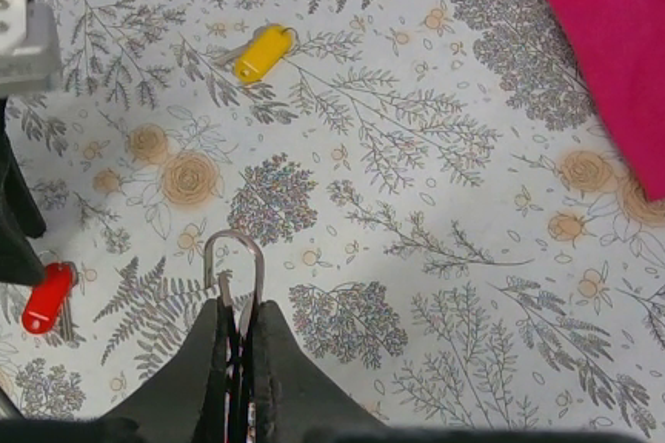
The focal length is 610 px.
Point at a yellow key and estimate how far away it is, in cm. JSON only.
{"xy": [274, 43], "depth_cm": 41.9}
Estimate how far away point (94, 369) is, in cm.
37.8
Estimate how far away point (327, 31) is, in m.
0.423
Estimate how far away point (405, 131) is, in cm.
39.4
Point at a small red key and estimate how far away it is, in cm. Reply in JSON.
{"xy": [45, 305], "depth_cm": 38.2}
